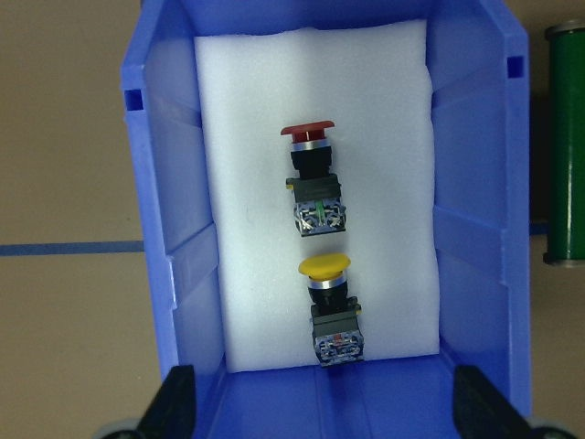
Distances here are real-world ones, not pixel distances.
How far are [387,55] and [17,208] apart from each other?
12.81 inches

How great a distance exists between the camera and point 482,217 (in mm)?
245

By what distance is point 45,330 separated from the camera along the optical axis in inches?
14.69

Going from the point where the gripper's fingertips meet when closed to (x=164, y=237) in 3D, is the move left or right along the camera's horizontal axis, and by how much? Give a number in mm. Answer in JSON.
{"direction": "left", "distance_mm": 82}

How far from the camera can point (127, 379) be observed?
0.379 m

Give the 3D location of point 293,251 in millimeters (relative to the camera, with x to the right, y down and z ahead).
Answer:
(-1, 23, 332)

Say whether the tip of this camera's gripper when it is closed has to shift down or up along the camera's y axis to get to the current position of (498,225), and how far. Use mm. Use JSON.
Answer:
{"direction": "up", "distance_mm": 55}

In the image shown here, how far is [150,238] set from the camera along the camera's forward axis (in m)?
0.223

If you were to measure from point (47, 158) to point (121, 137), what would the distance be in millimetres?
65

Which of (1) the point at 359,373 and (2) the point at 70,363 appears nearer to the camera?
(1) the point at 359,373

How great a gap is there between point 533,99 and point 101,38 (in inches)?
13.79

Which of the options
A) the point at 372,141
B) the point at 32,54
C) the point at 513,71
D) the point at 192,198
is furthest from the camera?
the point at 32,54

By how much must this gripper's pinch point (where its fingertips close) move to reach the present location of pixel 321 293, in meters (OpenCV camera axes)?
(0.007, -0.006, 0.144)

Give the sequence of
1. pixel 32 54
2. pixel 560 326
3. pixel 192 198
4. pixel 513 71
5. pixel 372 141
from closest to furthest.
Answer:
pixel 513 71, pixel 192 198, pixel 372 141, pixel 32 54, pixel 560 326

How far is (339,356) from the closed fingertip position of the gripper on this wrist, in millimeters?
157

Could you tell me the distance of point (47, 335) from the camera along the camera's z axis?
0.374 m

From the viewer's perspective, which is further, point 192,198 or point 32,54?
point 32,54

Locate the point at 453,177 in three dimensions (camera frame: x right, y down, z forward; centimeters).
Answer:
(10.7, -2.9, 28.5)

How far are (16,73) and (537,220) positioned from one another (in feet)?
1.447

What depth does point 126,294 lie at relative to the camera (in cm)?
36.8

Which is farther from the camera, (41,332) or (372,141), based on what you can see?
(41,332)

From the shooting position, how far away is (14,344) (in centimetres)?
37.5

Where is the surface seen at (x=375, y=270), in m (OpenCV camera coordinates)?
(0.063, 0.038, 0.333)

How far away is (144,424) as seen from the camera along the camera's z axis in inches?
4.32

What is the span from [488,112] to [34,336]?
15.70 inches

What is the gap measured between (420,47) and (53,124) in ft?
0.975

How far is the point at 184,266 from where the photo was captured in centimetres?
24.8
